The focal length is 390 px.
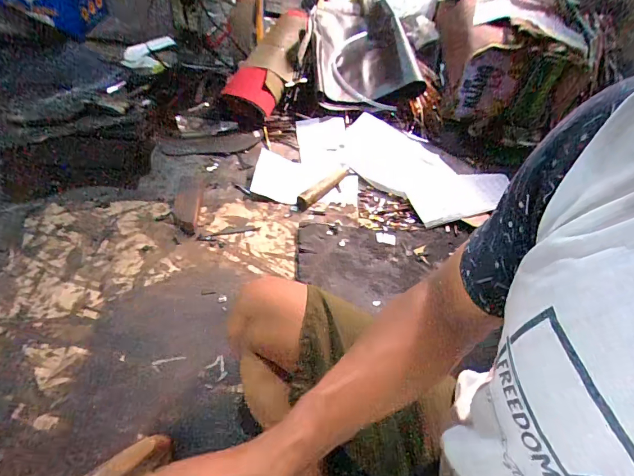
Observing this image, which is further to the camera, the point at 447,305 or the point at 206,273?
the point at 206,273

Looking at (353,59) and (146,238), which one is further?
(353,59)

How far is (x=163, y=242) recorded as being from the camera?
29.85 inches

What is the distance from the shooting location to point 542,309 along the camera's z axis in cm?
22.0

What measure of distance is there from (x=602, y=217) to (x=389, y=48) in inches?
43.17

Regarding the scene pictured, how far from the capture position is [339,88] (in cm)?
105.6

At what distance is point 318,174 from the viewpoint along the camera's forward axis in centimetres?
95.4

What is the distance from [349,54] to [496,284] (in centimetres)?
99.5

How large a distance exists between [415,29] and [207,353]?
109.5 cm

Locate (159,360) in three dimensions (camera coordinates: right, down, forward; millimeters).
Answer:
(-250, 194, 613)

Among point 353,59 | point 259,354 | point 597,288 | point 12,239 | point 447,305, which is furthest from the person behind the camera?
point 353,59

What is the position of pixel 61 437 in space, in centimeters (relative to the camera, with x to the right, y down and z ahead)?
(-35.3, 27.6, 53.4)

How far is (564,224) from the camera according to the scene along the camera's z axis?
0.720ft

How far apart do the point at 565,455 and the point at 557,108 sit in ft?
3.611

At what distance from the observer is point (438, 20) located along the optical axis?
116.3 centimetres

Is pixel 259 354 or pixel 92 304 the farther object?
pixel 92 304

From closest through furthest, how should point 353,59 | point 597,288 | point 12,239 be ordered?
point 597,288
point 12,239
point 353,59

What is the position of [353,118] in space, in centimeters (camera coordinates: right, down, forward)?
(9.4, -30.6, 99.1)

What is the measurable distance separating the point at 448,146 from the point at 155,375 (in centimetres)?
87.7

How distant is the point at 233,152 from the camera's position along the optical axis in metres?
0.947

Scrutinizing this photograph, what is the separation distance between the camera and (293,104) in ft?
3.481

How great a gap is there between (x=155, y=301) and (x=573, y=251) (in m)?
0.635

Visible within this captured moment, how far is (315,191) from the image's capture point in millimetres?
835
